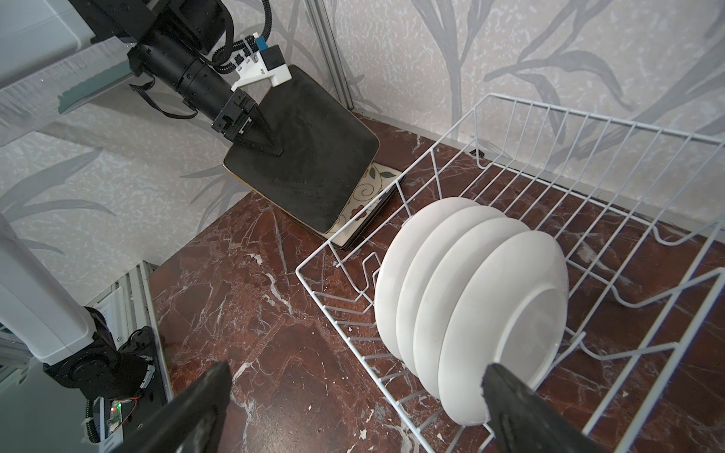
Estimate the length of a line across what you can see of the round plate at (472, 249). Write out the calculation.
Physical size ≈ 16.0 cm
Opposite edges: (417, 371), (498, 218)
Apparent size = √((498 − 417)² + (371 − 218)²) = 173 px
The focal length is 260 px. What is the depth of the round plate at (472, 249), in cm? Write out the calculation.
Depth = focal length × physical size / apparent size = 260 × 16.0 / 173 = 24.0 cm
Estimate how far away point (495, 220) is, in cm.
24.9
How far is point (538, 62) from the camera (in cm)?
39.7
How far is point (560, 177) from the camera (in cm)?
45.8
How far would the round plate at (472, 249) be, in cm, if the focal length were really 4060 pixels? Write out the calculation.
Depth = focal length × physical size / apparent size = 4060 × 16.0 / 173 = 375.5 cm
